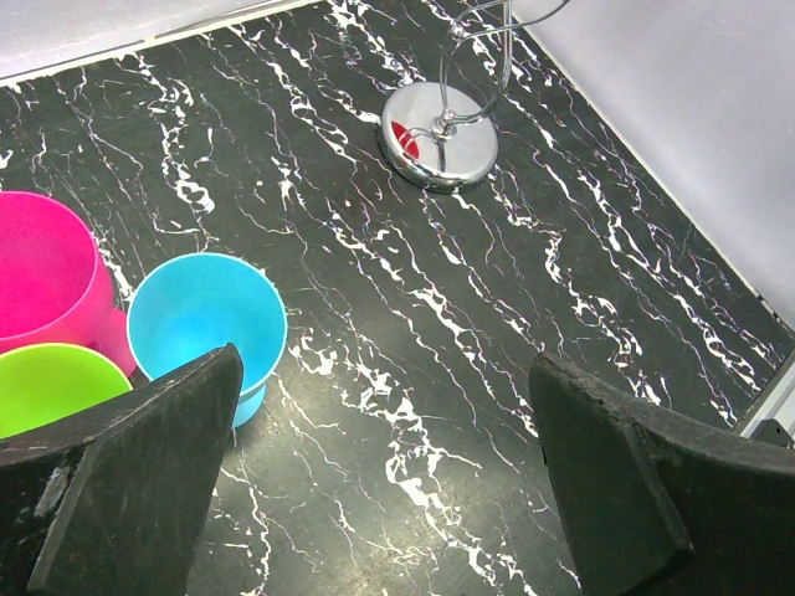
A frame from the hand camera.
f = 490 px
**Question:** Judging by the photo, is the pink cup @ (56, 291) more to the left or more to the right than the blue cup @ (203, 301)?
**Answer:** left

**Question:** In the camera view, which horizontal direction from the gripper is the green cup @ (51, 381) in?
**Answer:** left

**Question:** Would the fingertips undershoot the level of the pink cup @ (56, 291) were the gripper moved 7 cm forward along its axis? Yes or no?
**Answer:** yes

